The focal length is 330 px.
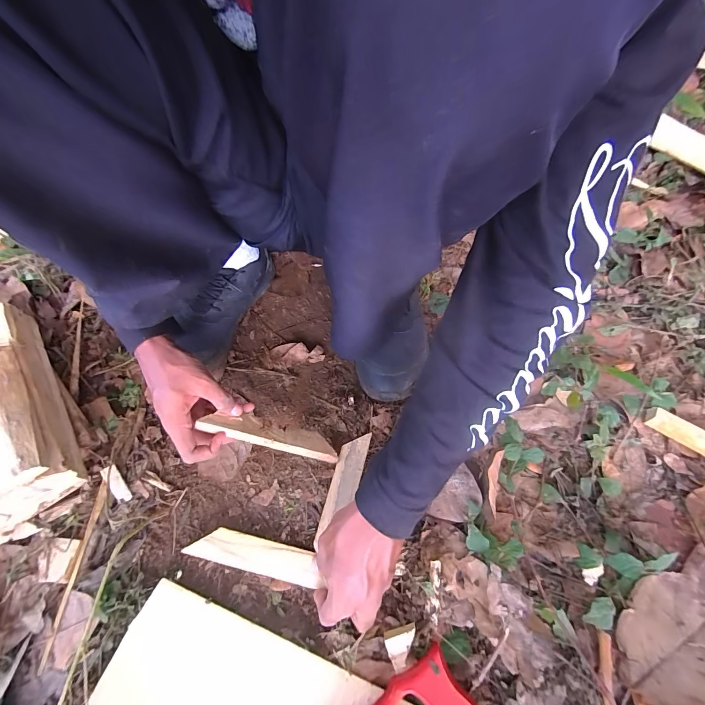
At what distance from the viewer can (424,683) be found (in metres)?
0.29

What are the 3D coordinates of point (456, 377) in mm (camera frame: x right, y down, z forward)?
(82, 19, 256)

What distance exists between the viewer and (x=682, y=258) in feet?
1.79

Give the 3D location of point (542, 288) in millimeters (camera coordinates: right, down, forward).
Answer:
(135, -45, 231)

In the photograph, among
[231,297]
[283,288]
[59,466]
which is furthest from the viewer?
[283,288]

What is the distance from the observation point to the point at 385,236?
18.2 centimetres

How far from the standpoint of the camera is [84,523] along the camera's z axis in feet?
1.21

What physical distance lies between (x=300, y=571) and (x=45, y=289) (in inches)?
23.59

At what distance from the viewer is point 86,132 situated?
0.521 feet

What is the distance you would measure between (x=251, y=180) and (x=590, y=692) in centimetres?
56.5

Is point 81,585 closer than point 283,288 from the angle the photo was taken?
Yes

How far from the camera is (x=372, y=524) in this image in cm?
27.2

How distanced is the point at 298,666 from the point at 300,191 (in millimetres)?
459

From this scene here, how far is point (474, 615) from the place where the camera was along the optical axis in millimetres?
320

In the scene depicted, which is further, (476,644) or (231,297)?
(231,297)

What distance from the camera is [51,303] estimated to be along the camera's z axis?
20.94 inches

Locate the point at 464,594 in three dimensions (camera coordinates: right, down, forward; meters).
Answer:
(0.113, 0.243, 0.329)

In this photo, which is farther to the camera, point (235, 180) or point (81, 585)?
point (81, 585)

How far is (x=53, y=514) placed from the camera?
1.187 feet

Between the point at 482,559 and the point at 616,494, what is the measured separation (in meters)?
0.20

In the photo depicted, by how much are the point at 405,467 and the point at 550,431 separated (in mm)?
262

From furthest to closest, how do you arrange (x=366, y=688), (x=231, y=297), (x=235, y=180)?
(x=231, y=297)
(x=366, y=688)
(x=235, y=180)

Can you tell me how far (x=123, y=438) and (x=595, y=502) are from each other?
0.59 metres
